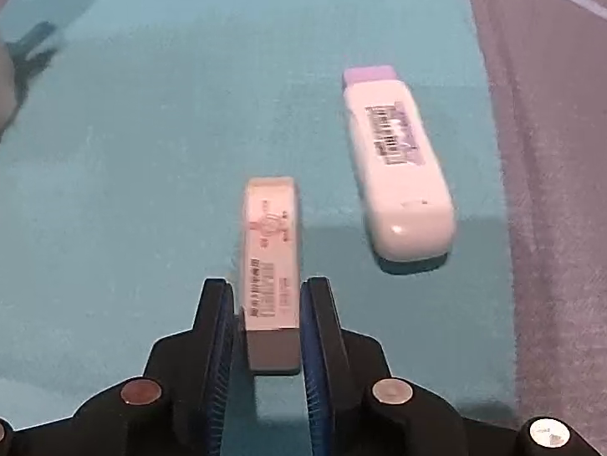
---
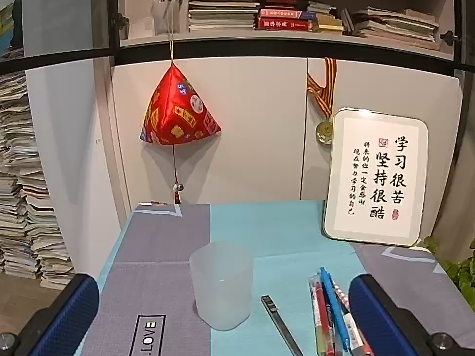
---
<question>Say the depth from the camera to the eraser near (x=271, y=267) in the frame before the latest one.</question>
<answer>13.6 cm</answer>
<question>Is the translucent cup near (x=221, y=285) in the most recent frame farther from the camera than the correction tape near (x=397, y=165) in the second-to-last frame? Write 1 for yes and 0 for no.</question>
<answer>1</answer>
